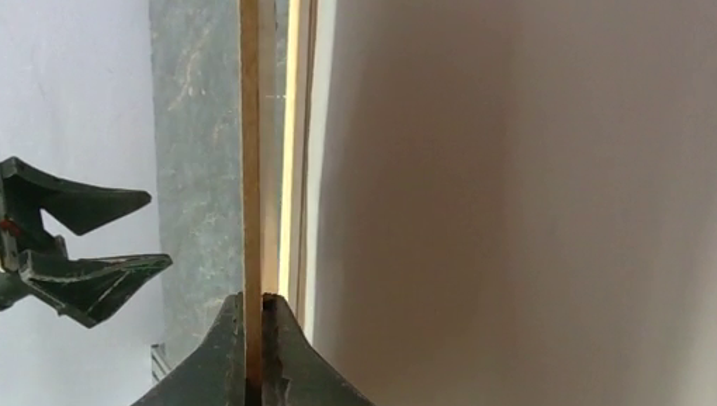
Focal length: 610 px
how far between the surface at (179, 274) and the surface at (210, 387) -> About 0.708 m.
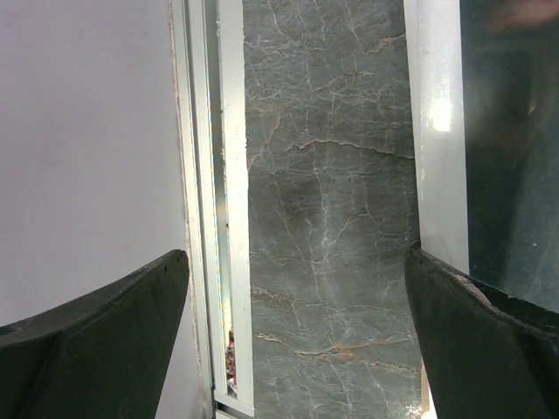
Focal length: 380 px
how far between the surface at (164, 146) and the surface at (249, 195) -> About 0.094 m.
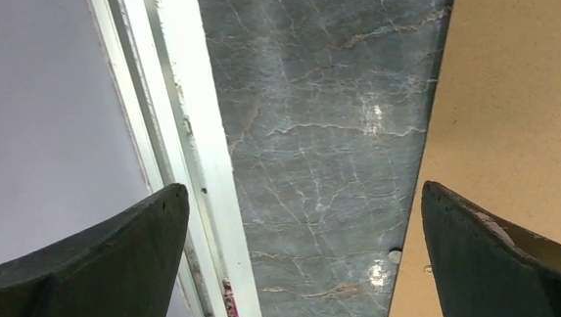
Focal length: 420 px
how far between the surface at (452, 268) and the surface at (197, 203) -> About 0.160 m.
